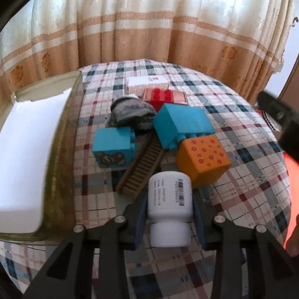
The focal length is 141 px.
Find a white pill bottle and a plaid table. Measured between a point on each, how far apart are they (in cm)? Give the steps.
White pill bottle: at (169, 184), depth ≈ 9.9 cm
Plaid table: at (242, 184), depth ≈ 15.0 cm
Gap across the image ≈ 8.9 cm
Depth gap = 15.0 − 9.9 = 5.1 cm
Distance = √(gap across the image² + depth gap²) = √(8.9² + 5.1²) = 10.3 cm
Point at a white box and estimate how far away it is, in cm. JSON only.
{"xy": [148, 82], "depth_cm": 22.6}
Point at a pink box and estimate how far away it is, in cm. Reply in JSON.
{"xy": [180, 96], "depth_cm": 22.1}
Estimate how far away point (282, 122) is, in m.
0.074
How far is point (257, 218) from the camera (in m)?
0.122
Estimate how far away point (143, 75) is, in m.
0.299
